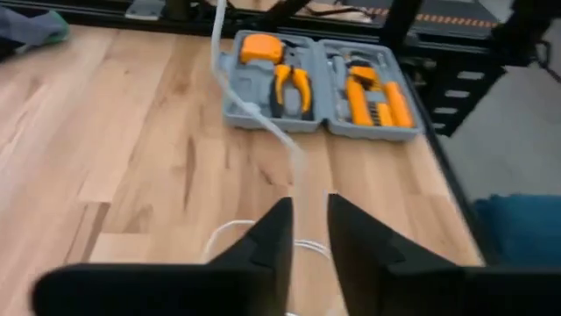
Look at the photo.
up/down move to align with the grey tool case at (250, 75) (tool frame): 3.1 cm up
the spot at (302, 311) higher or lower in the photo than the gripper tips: lower
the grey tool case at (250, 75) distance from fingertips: 32.7 cm
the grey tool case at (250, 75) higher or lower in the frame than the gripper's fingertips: higher
